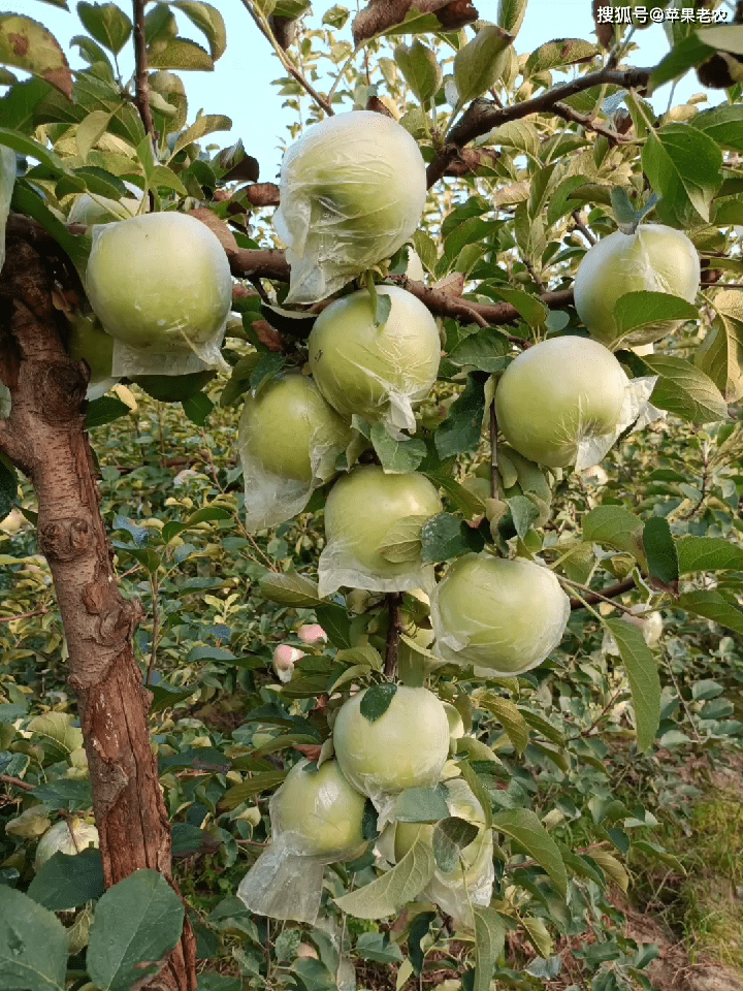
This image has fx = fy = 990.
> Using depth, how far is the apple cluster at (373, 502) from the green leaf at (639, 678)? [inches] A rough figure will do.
8 in
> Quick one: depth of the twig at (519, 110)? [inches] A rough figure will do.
24 in
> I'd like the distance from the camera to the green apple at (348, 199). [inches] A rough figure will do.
22 in
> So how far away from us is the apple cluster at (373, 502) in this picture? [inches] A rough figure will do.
24 in
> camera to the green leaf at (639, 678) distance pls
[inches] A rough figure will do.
24 in
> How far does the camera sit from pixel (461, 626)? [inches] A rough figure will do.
23 in
